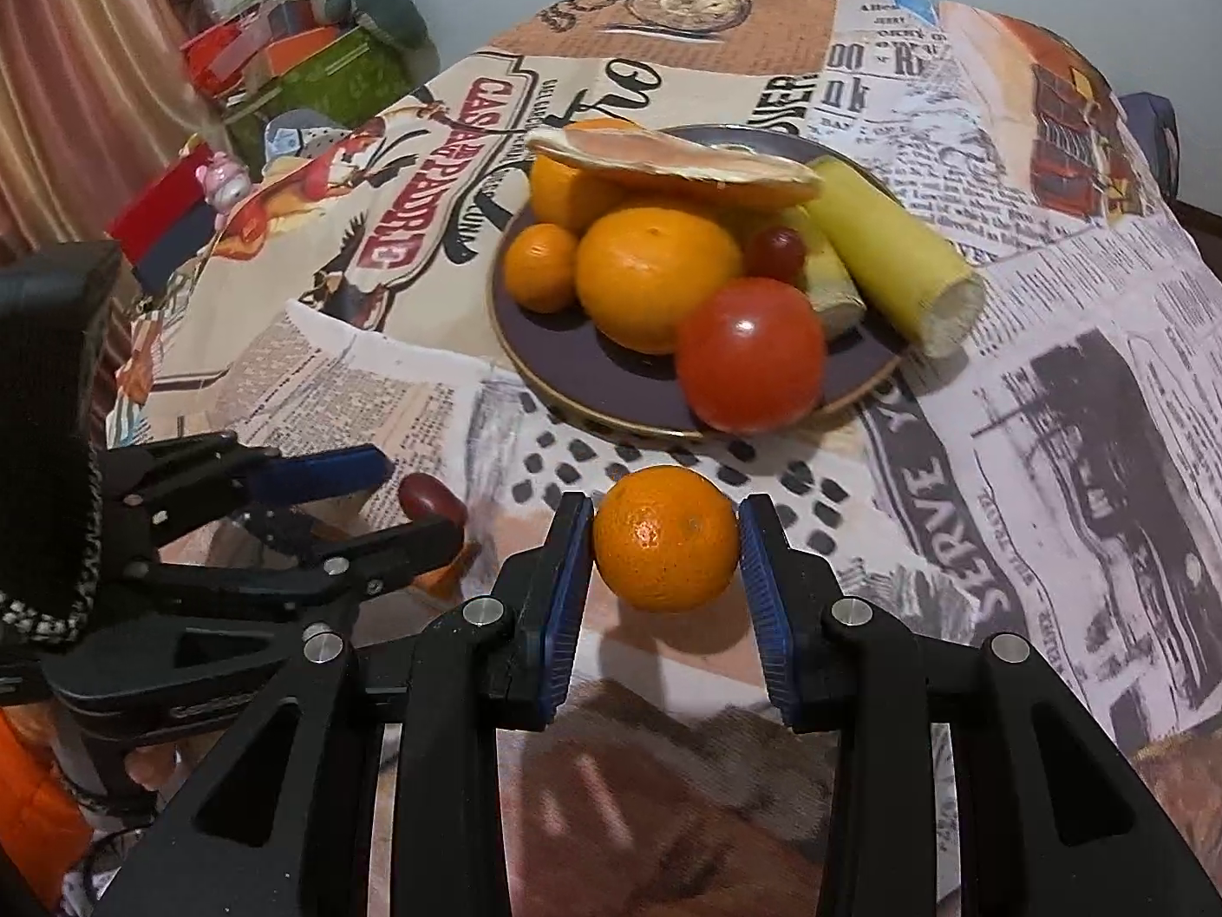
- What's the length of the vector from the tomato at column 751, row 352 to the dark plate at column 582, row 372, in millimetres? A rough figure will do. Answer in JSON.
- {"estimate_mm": 78}
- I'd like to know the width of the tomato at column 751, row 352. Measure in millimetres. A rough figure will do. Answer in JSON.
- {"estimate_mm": 45}
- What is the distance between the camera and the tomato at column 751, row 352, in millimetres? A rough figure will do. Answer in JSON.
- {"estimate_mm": 151}
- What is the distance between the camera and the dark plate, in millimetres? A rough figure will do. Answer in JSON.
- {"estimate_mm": 205}
